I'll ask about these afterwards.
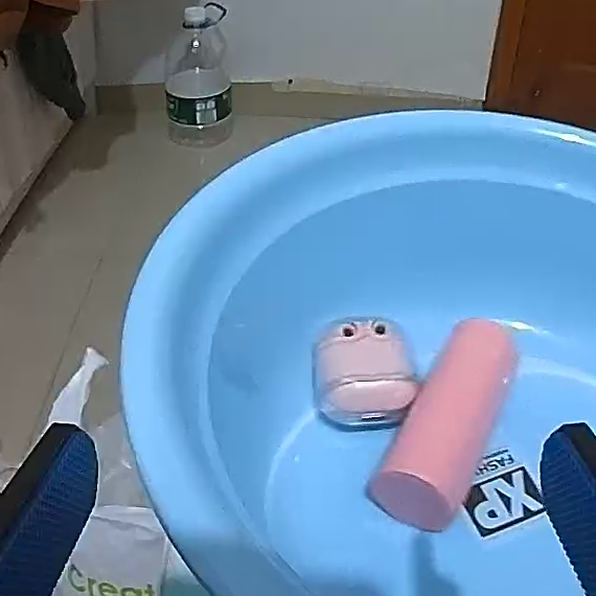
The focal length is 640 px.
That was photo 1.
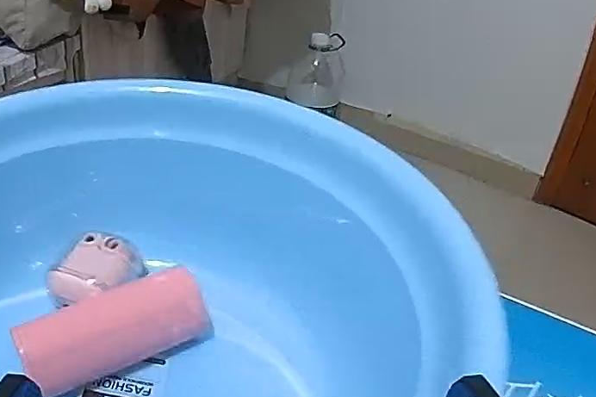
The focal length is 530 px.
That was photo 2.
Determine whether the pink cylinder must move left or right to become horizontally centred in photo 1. left
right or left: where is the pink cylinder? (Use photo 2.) left
